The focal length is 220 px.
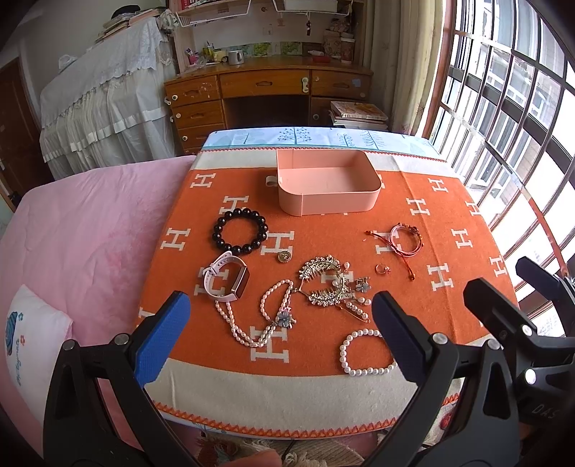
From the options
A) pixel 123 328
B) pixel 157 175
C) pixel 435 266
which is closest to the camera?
pixel 435 266

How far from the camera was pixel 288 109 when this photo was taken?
4.623 feet

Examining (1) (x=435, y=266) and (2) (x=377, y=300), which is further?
(1) (x=435, y=266)

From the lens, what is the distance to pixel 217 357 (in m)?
0.229

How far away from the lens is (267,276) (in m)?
0.300

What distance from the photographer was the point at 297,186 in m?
0.411

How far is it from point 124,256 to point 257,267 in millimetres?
419

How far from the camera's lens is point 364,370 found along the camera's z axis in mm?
208

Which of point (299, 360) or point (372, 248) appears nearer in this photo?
point (299, 360)

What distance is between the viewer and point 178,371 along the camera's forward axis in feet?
0.699

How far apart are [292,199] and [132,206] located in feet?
1.813

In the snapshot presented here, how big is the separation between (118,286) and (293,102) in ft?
4.652

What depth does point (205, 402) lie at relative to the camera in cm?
19.0

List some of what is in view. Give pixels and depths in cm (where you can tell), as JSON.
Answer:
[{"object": "white pearl bracelet", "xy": [343, 352]}, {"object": "gold comb", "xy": [316, 268], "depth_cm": 30.3}, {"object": "empty pink box", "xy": [329, 183], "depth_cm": 41.4}, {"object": "pink-strapped watch", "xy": [242, 283], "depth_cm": 27.9}, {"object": "ring", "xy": [381, 268]}, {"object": "barred window", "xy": [503, 107]}]

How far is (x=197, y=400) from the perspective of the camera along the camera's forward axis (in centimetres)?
19.1

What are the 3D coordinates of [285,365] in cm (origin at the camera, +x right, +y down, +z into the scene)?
(0.4, 16.5, 22.3)

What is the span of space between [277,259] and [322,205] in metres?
0.114

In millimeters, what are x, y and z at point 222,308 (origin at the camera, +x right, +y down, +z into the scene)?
(-79, 110, 271)
